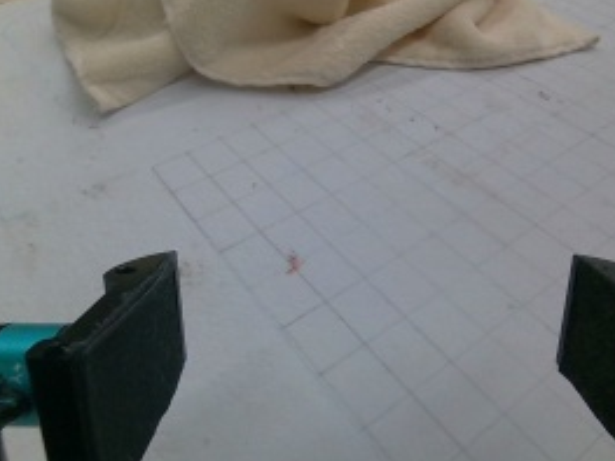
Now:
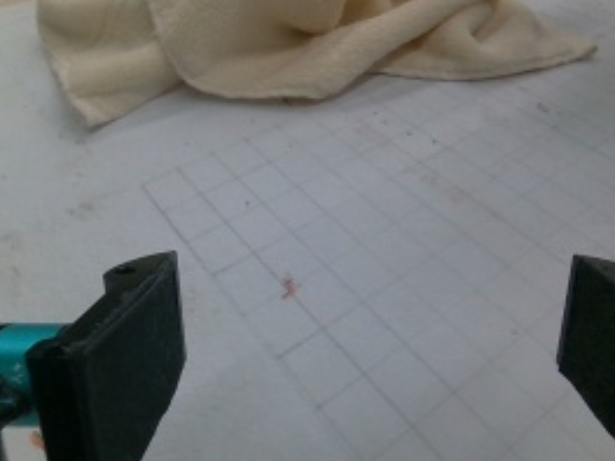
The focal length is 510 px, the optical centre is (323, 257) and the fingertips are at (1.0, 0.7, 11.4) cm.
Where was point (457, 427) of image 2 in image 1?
[454, 393]
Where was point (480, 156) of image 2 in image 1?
[481, 141]
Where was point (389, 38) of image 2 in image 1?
[393, 27]
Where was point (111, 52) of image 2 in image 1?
[123, 41]
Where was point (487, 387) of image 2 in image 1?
[484, 357]
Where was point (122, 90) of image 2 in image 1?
[134, 77]
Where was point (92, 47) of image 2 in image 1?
[105, 37]
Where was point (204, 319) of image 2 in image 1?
[211, 293]
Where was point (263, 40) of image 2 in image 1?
[270, 30]
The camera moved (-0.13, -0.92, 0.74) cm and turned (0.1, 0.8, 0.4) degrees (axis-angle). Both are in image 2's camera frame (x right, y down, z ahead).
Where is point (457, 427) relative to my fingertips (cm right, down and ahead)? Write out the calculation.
Match in image 1: (454, 393)
Lens distortion: small
With the camera's turn undone = (454, 393) rotated by (-0.1, -0.8, -0.4) degrees = (447, 393)
Shift in y = 393 − 427 = -34 px
Pixels from centre = 393 − 257 = 136 px
Depth = (focal length × move down − pixels from centre × move ahead) / shift = (510 × (-0.92) − 136 × 0.74) / (-34) = (-469.2 − 100.64) / (-34) = -569.84 / (-34) = 16.8 cm
Right of the camera = (x − centre x) × depth / focal length = (457 − 323) × 16.8 / 510 = 4.4 cm
Down from the camera = (y − centre y) × depth / focal length = (427 − 257) × 16.8 / 510 = 5.6 cm
Offset = (right, down, depth) − fingertips = (4.4, 5.6, 16.8) − (1.0, 0.7, 11.4) = (3.4, 4.9, 5.4) cm
Between the fingers? no
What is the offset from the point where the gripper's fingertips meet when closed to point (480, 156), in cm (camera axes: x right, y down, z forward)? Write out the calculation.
Match in image 1: (481, 141)
Lens distortion: small
With the camera's turn undone = (481, 141) rotated by (-0.1, -0.8, -0.4) degrees = (472, 141)
Shift in y = 141 − 156 = -15 px
Pixels from centre = 141 − 257 = -116 px
Depth = (focal length × move down − pixels from centre × move ahead) / shift = (510 × (-0.92) − (-116) × 0.74) / (-15) = (-469.2 − (-85.84)) / (-15) = -383.36 / (-15) = 25.6 cm
Right of the camera = (x − centre x) × depth / focal length = (480 − 323) × 25.6 / 510 = 7.9 cm
Down from the camera = (y − centre y) × depth / focal length = (156 − 257) × 25.6 / 510 = -5.1 cm
Offset = (right, down, depth) − fingertips = (7.9, -5.1, 25.6) − (1.0, 0.7, 11.4) = (6.9, -5.8, 14.2) cm
Between the fingers? no
